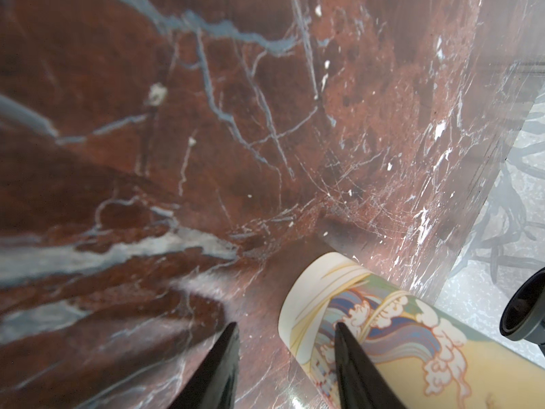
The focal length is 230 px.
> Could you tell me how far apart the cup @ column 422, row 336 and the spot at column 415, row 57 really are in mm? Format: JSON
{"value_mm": 129}
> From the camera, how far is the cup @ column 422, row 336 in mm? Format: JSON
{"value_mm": 79}
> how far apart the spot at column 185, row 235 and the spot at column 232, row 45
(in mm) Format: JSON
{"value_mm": 53}
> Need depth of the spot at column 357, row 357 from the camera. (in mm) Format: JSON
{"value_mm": 72}
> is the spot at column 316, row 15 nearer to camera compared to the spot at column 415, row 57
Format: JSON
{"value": true}
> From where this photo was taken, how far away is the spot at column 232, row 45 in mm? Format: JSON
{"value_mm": 63}
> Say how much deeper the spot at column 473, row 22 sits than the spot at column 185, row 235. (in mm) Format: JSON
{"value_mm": 77}
